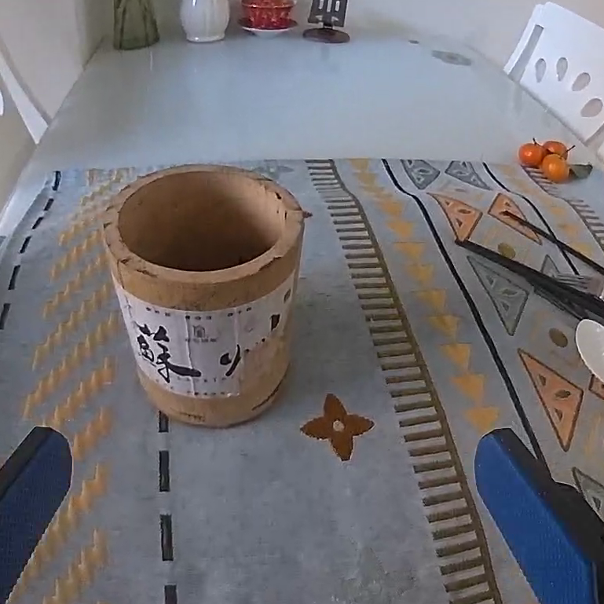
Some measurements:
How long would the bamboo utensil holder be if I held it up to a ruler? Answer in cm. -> I'd say 14.4 cm.
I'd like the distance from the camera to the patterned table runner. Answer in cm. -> Depth: 20.9 cm.
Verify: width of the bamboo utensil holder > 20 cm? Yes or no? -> no
